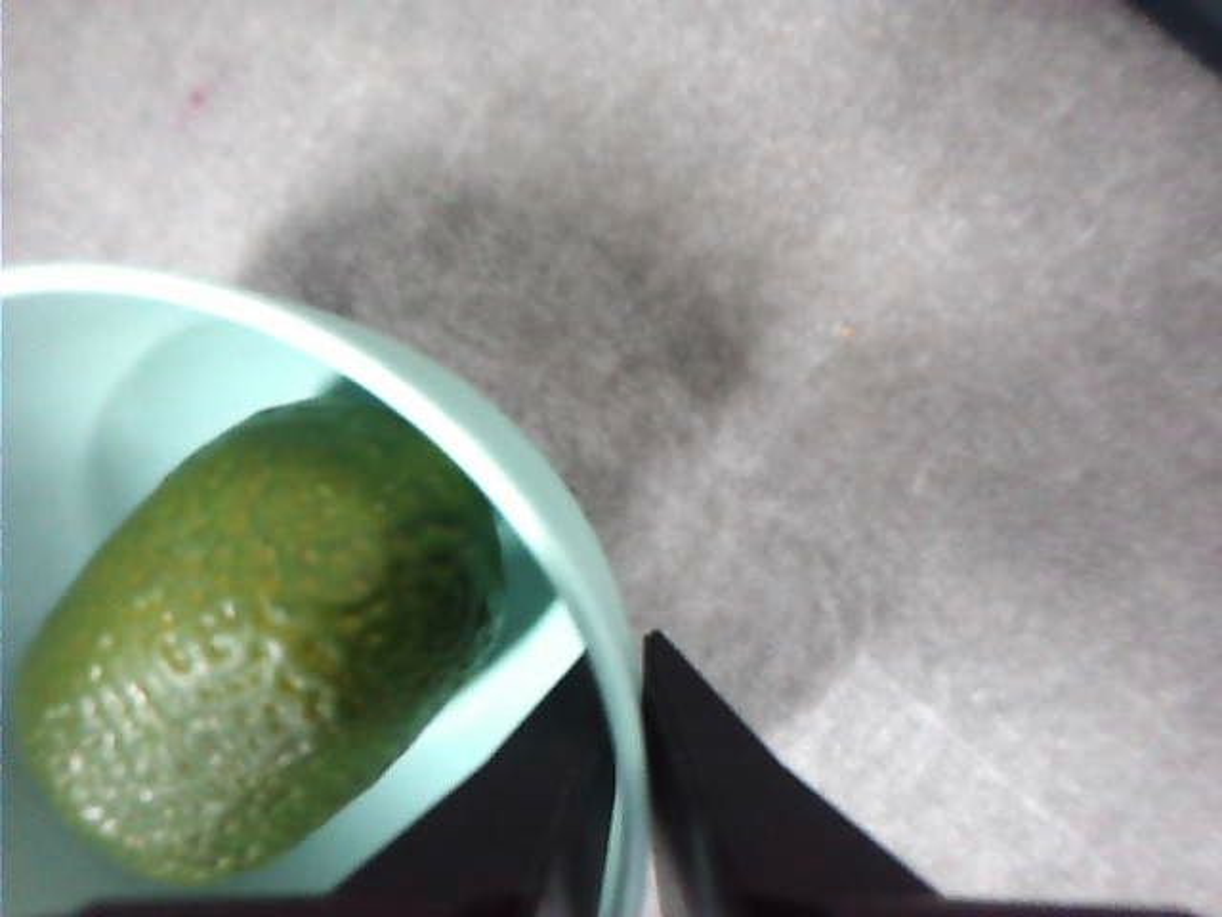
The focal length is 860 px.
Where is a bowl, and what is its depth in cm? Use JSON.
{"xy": [134, 363], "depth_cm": 12.9}
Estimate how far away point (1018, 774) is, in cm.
14.5
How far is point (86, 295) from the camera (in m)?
0.107
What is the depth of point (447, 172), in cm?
13.2
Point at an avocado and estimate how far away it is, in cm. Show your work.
Pixel: (273, 625)
Endpoints: (130, 516), (389, 766)
Size in pixels = sqrt((389 - 130)^2 + (766 - 516)^2) = 360 px
Actual size: about 4.9 cm
Depth = focal length * actual size / size in pixels = 860 * 4.9 / 360 = 11.7 cm
